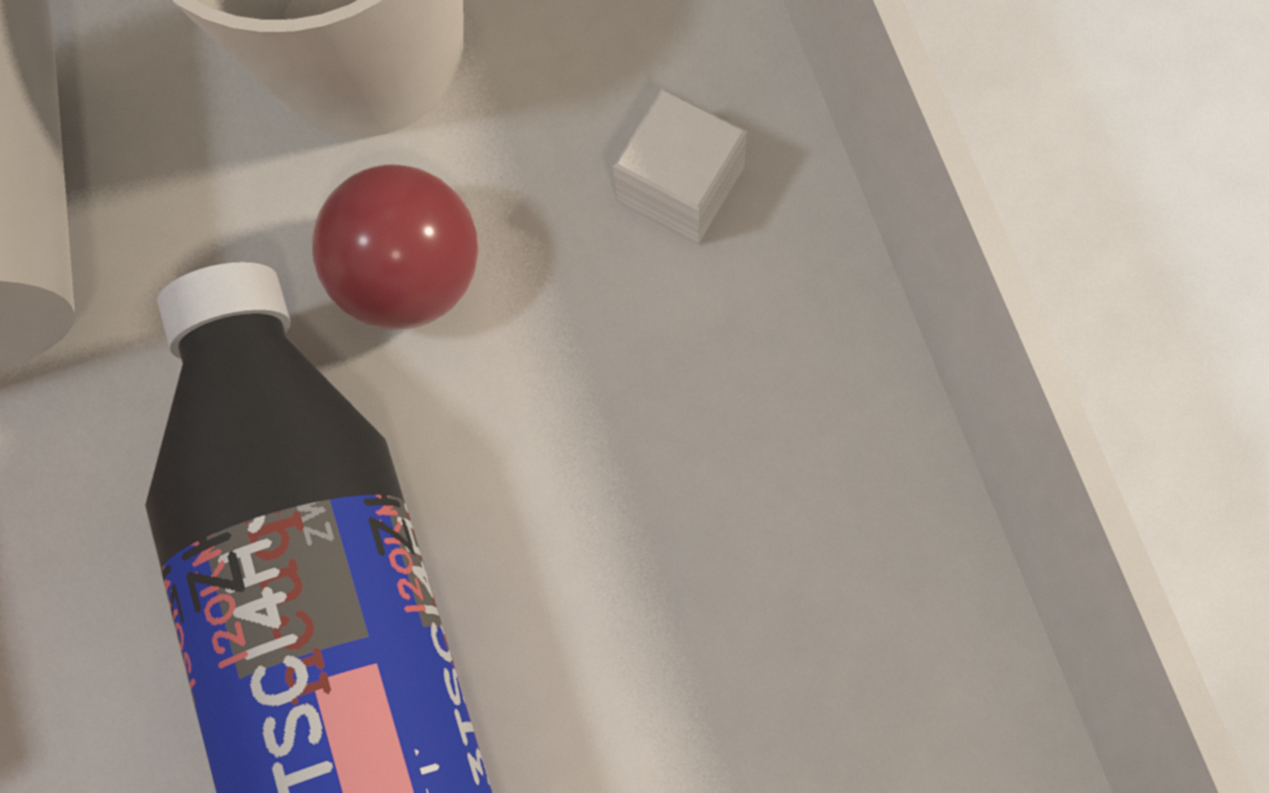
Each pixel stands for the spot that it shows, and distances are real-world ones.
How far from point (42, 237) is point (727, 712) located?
20.5 cm

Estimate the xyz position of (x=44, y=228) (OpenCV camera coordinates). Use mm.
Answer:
(-143, -41, 334)

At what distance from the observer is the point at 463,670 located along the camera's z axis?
352 millimetres

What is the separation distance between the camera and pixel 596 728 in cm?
34.7

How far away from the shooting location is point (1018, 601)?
1.151ft

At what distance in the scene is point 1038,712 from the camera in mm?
344

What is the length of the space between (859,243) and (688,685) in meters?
0.13

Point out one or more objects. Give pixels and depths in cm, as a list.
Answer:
- ball (395, 247): 33.8 cm
- cube (680, 166): 35.7 cm

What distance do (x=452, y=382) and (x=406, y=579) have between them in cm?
7.2

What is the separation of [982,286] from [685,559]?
105mm

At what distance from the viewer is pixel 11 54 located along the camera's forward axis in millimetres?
339

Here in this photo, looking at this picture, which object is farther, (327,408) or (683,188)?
(683,188)

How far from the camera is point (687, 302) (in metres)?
0.37

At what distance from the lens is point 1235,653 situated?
348 mm

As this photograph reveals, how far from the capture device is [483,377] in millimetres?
371

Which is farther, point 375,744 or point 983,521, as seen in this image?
point 983,521

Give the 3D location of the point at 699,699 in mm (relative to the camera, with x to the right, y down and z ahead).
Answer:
(16, 76, 348)

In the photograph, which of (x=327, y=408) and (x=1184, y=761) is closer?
(x=1184, y=761)
